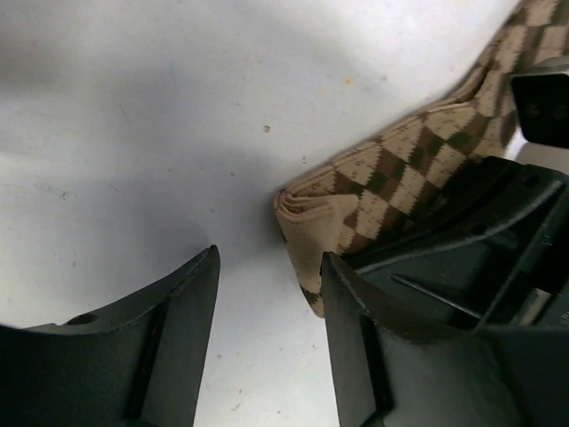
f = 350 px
> Am I, at my fingertips, closer than 40 mm to the tan sock @ x=376, y=189? True or false?
false
